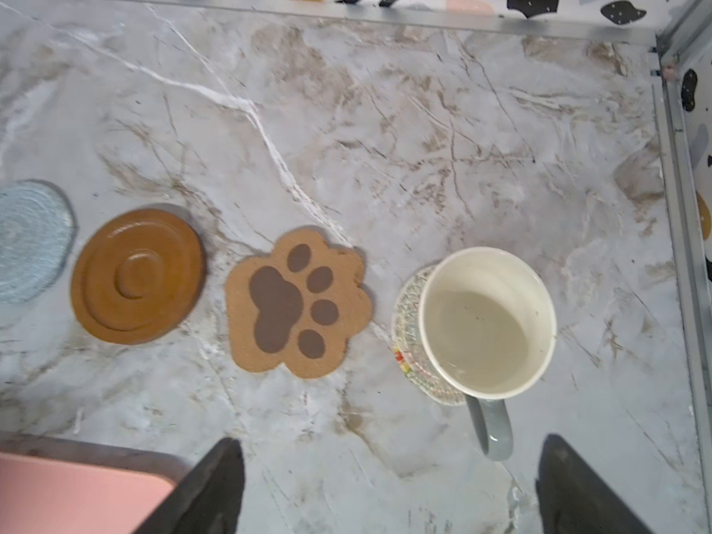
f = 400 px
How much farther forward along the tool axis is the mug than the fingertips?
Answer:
around 15.3 centimetres
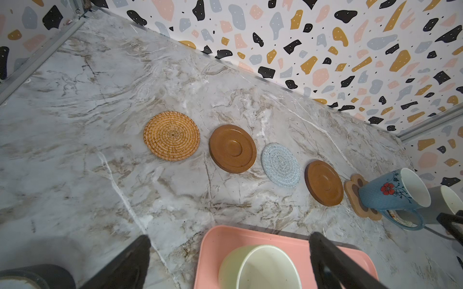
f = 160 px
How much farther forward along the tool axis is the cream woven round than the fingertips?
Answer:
around 24.9 centimetres
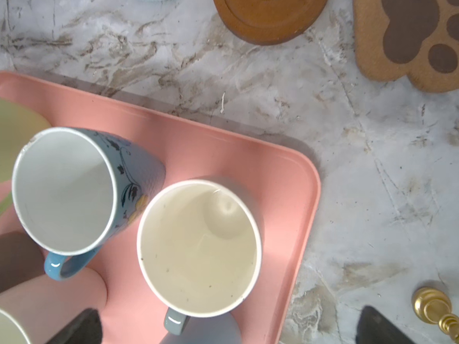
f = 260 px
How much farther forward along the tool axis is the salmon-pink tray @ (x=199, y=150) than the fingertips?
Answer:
around 18.1 centimetres
